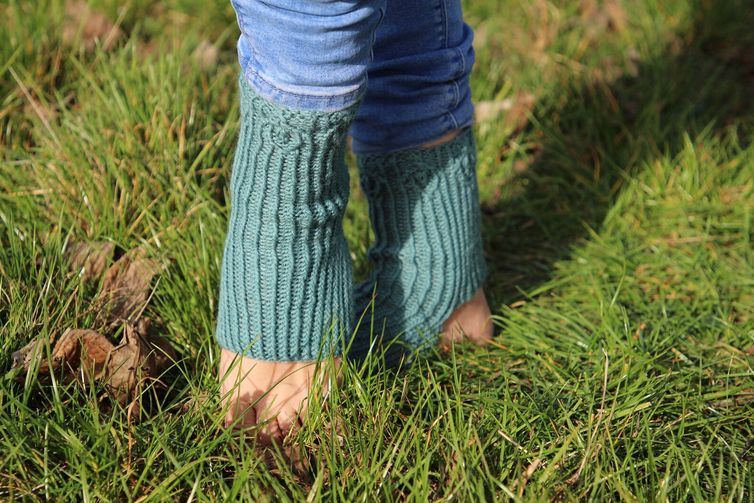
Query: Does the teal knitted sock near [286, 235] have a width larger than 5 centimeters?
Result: Yes.
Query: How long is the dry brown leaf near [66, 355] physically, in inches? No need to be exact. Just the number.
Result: 4
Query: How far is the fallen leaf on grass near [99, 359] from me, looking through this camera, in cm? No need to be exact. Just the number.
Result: 92
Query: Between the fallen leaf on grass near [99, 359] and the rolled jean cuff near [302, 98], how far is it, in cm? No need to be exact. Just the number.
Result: 32
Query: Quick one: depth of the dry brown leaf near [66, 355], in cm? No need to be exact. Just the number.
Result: 90
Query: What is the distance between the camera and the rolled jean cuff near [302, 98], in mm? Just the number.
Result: 805
